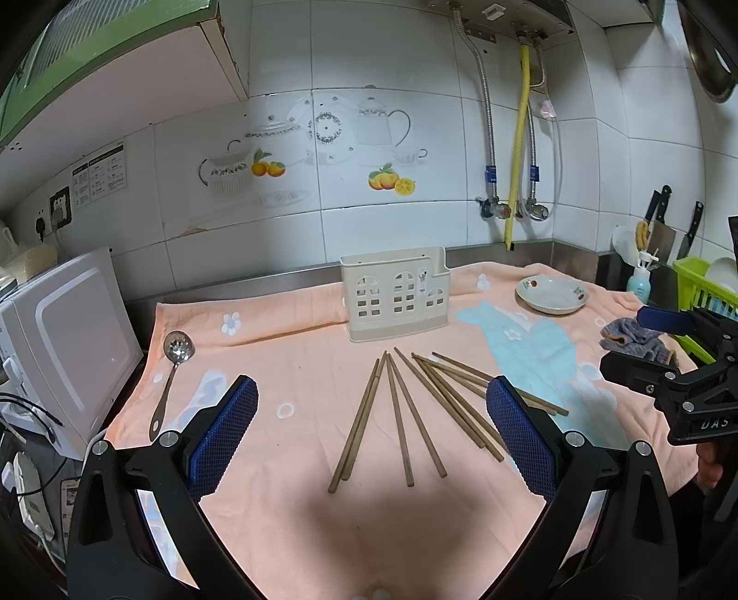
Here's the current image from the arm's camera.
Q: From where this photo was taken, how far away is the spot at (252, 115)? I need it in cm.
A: 41.8 cm.
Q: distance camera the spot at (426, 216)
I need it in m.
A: 0.589 m.
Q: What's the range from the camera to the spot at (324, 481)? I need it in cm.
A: 24.4 cm.
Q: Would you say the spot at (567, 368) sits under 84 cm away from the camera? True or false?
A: True.
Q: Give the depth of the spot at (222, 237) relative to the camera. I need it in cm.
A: 48.9 cm.
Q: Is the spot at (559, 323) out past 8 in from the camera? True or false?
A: True.
